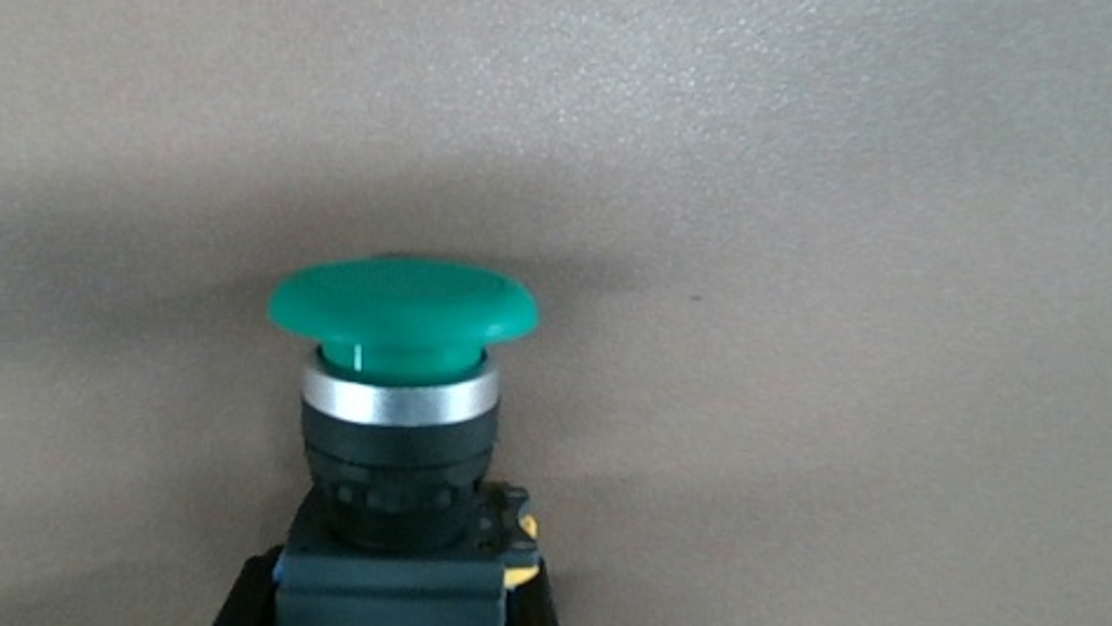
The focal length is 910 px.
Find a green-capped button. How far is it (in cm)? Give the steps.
Position in the image: (397, 322)
Endpoints: (275, 322), (536, 322)
Span in the image = 536 - 275 = 261 px
Real span: about 3.8 cm
Distance = focal length * real span / span in the image = 910 * 3.8 / 261 = 13.2 cm
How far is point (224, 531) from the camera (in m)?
0.158
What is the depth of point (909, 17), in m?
0.148
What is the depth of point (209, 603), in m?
0.160
